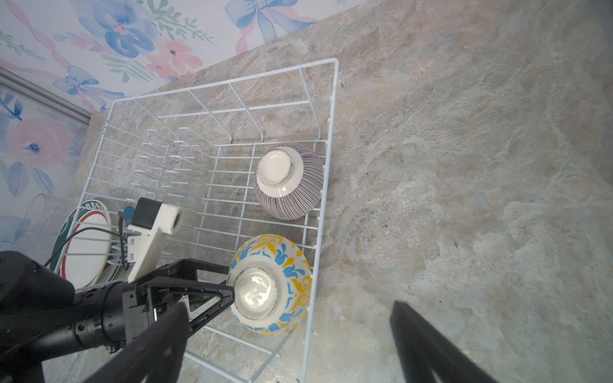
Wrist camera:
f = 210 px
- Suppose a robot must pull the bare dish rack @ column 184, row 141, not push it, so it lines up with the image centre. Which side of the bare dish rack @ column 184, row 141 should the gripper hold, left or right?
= right
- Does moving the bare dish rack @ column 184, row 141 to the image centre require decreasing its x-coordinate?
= no
